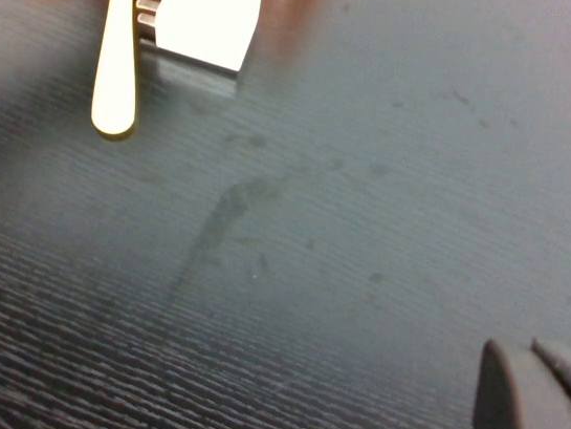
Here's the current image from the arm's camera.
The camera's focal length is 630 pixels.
From the viewpoint of this photo, the surface at (80, 245) is 33 cm away.
In the comparison between the surface at (301, 52) and the surface at (544, 337), the closer to the camera is the surface at (544, 337).
The surface at (425, 275) is at a depth of 36 cm.
Along the camera's viewing axis, the surface at (564, 173) is 41 cm out.
Relative to the camera, the surface at (330, 419) sits at a depth of 31 cm.
Going straight from the surface at (301, 52) to the surface at (425, 329) covers 19 cm.
In camera coordinates, the surface at (425, 329) has a depth of 34 cm.
